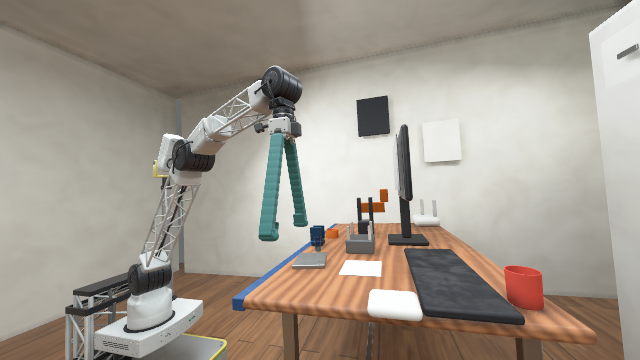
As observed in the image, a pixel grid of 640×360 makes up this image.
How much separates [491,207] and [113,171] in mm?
4286

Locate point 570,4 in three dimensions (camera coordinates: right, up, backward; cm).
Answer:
(229.6, 160.9, -207.5)

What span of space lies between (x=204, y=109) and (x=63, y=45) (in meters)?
1.421

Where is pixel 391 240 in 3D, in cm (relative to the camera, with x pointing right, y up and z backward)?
(45.8, -38.8, -145.0)

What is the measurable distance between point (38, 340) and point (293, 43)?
3.487m

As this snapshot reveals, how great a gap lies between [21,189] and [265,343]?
8.372ft

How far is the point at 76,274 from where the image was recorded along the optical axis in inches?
92.25

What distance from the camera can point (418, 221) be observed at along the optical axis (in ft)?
6.523

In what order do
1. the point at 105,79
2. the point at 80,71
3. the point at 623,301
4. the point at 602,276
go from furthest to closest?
the point at 105,79
the point at 80,71
the point at 602,276
the point at 623,301

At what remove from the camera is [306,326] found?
1.866 metres

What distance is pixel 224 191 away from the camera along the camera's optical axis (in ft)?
10.565

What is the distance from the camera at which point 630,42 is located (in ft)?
3.826

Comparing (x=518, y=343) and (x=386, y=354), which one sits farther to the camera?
(x=386, y=354)

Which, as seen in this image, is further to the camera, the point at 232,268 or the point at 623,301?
the point at 232,268

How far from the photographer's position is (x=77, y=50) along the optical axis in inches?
93.16

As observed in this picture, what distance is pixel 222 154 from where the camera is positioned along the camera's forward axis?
10.661 feet

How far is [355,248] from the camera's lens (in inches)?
50.60

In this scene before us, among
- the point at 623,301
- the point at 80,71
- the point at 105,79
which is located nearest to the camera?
the point at 623,301

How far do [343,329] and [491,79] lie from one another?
281.8 cm

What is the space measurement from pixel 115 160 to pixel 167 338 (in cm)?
263.0

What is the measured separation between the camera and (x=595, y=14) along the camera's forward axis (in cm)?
215.4

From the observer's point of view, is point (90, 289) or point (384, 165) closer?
point (90, 289)

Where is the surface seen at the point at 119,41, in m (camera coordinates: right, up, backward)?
(-2.005, 1.385, -2.264)
